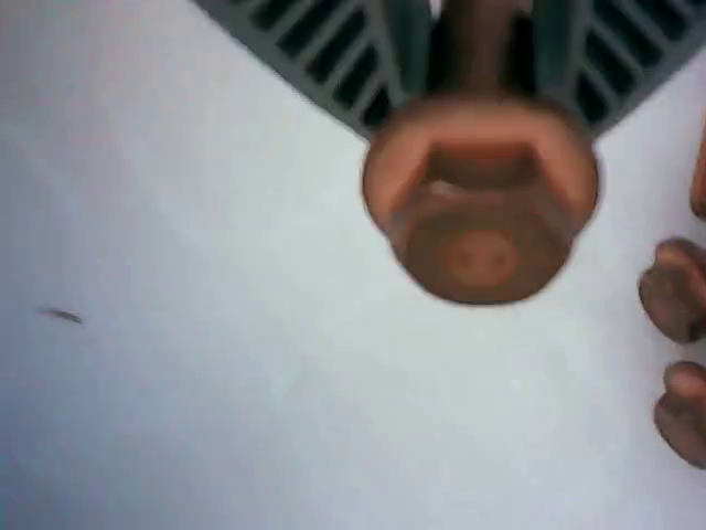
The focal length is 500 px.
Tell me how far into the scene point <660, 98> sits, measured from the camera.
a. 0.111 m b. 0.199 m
b.
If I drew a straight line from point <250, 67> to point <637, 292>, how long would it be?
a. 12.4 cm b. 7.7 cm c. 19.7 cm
c.
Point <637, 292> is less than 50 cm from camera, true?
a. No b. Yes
b.
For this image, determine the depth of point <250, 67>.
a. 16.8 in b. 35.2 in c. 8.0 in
c.
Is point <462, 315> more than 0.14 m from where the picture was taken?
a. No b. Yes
b.
